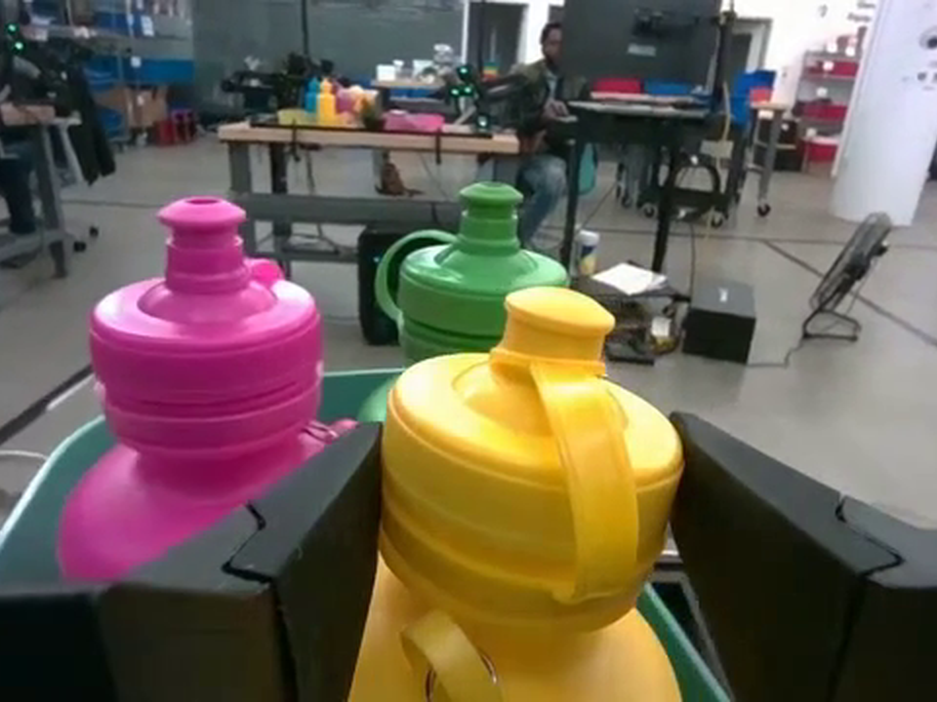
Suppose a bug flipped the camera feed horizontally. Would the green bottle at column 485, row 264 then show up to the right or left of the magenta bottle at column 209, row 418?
left
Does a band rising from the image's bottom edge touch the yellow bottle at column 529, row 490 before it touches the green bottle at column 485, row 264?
yes
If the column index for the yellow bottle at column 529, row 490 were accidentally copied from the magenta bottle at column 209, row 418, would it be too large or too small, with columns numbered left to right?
too small
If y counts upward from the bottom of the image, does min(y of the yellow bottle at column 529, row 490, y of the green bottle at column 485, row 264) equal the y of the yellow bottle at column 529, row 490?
yes
